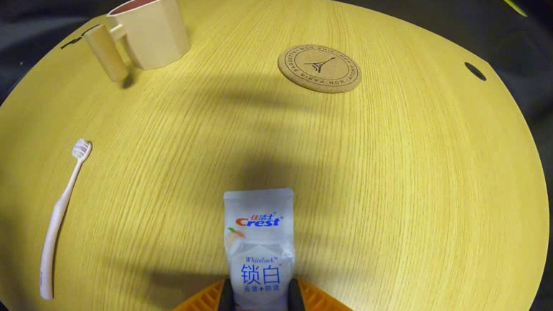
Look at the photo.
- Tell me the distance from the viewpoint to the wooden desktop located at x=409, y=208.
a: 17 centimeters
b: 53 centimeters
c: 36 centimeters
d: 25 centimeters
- a
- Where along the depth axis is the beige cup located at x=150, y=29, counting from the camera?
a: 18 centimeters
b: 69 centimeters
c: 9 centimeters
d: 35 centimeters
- a
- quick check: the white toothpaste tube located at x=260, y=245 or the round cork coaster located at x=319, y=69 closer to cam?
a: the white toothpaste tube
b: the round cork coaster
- a
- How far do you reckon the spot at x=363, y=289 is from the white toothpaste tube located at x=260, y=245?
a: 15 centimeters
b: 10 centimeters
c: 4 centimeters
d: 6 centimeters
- b
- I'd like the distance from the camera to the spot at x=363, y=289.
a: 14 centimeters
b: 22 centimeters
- a
